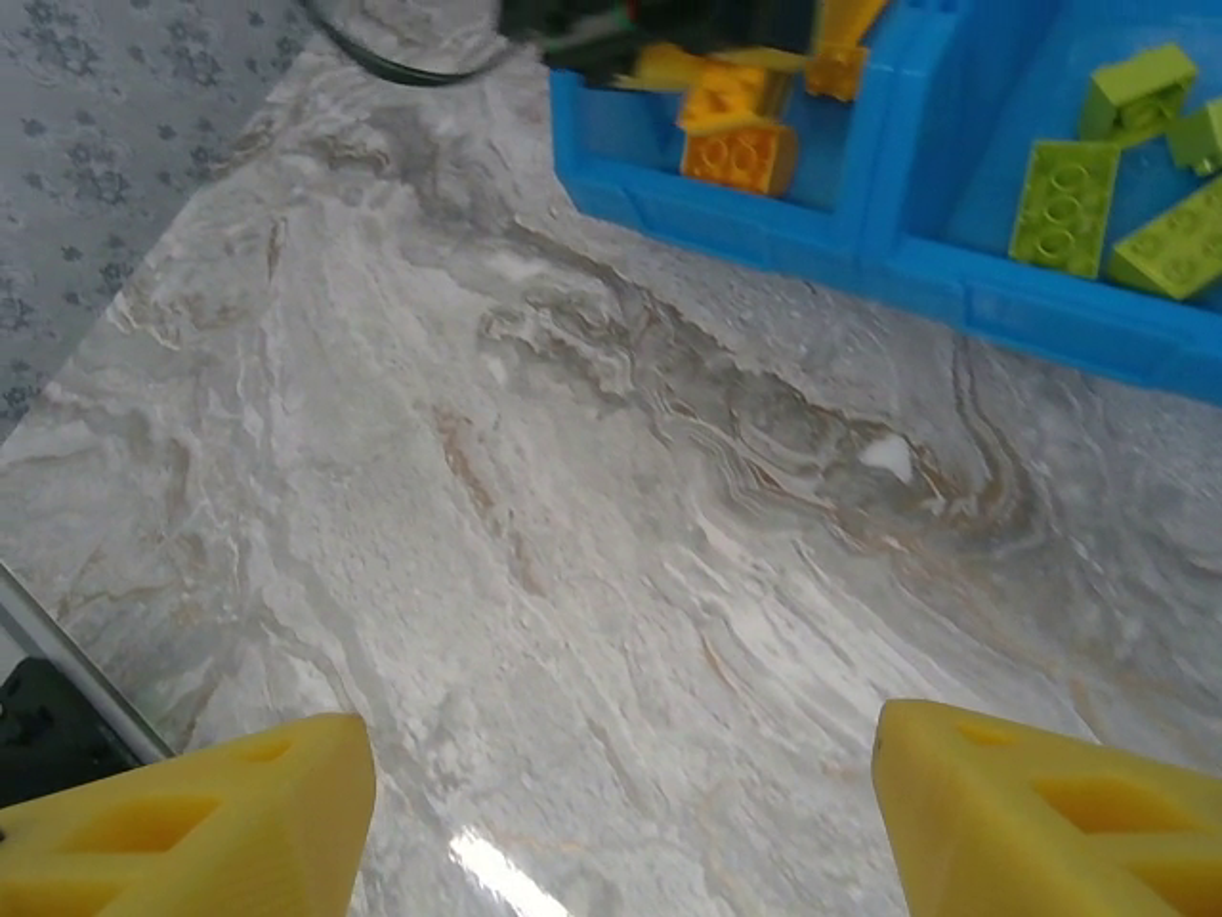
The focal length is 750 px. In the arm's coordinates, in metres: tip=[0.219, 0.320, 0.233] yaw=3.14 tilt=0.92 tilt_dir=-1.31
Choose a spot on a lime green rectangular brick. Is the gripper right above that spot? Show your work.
Lime green rectangular brick: pixel (1173, 256)
Going straight down, the gripper lands at: (812, 779)
Offset right in the picture ≈ 0.161 m
Offset up in the picture ≈ 0.175 m
Picture right, in the arm's axes = (cos(yaw), sin(yaw)) = (cos(3.14), sin(3.14)) = (-1.000, 0.002)
Picture up, in the arm's axes = (-sin(yaw), cos(yaw)) = (-0.002, -1.000)
Move = offset right × picture right + offset up × picture up = 0.161 × (-1.000, 0.002) + 0.175 × (-0.002, -1.000) = (-0.161, -0.175) m
Goal = tip + move = (0.219, 0.320) + (-0.161, -0.175) = (0.058, 0.145) m
Distance to move = √((-0.161)² + (-0.175)²) = 0.238 m
Lined up (within 0.02 m)? 0.238 ≥ 0.02, so no
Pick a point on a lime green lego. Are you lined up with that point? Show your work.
Lime green lego: pixel (1072, 176)
Going straight down, the gripper lands at: (812, 779)
Offset right in the picture ≈ 0.138 m
Offset up in the picture ≈ 0.222 m
Picture right, in the arm's axes = (cos(yaw), sin(yaw)) = (cos(3.14), sin(3.14)) = (-1.000, 0.002)
Picture up, in the arm's axes = (-sin(yaw), cos(yaw)) = (-0.002, -1.000)
Move = offset right × picture right + offset up × picture up = 0.138 × (-1.000, 0.002) + 0.222 × (-0.002, -1.000) = (-0.138, -0.222) m
Goal = tip + move = (0.219, 0.320) + (-0.138, -0.222) = (0.081, 0.098) m
Distance to move = √((-0.138)² + (-0.222)²) = 0.261 m
Lined up (within 0.02 m)? 0.261 ≥ 0.02, so no
